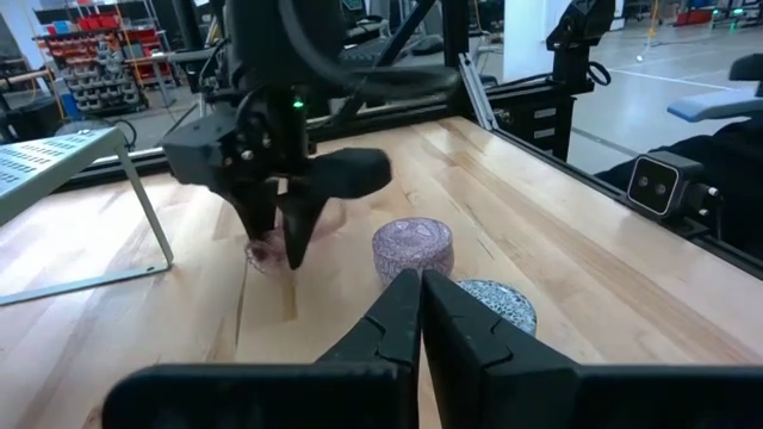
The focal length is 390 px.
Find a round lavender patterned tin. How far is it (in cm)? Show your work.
Location: (411, 243)
Endpoints: (373, 255), (452, 243)
Apparent size = sqrt((452 - 373)^2 + (255 - 243)^2) = 80 px
Real size ≈ 5.9 cm
Distance = focal length * real size / apparent size = 390 * 5.9 / 80 = 28.8 cm
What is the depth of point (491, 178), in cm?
46.3
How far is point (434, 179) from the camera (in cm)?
48.4
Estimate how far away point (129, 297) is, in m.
0.340
